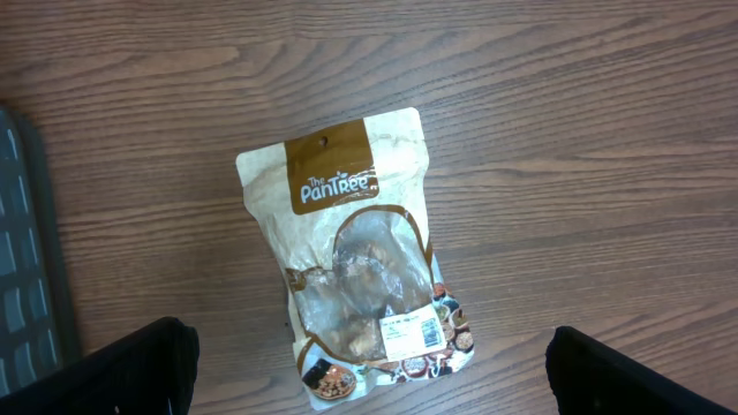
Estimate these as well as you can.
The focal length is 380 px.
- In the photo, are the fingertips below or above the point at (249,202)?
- Below.
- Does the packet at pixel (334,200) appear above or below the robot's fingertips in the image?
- Above.
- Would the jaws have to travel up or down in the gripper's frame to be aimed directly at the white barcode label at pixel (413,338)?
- Down.
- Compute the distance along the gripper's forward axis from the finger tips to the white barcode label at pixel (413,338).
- 6.1 inches.
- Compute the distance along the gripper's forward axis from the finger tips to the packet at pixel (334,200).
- 7.6 inches.
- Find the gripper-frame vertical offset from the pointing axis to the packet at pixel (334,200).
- Down by 2.0 inches.
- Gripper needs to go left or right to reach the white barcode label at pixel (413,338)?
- Right.
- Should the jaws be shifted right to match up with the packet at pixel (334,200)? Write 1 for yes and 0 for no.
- 0
